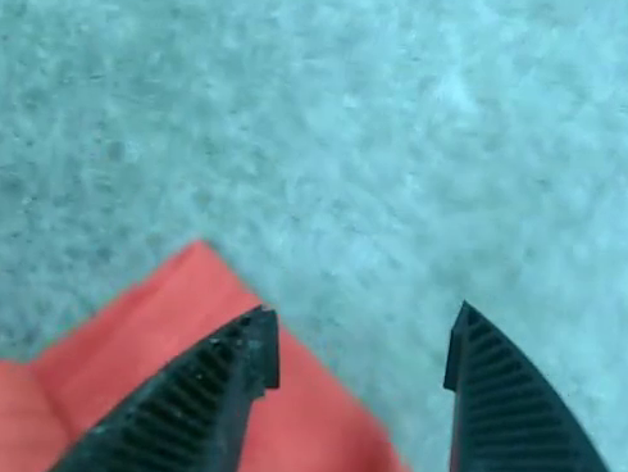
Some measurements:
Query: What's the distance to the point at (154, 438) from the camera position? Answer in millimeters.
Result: 91
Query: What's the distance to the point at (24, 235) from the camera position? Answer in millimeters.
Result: 147
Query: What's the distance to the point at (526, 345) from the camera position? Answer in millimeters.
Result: 205
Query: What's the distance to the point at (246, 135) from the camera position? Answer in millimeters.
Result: 162
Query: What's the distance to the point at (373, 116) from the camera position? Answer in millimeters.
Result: 175
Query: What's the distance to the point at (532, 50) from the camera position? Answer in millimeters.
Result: 191
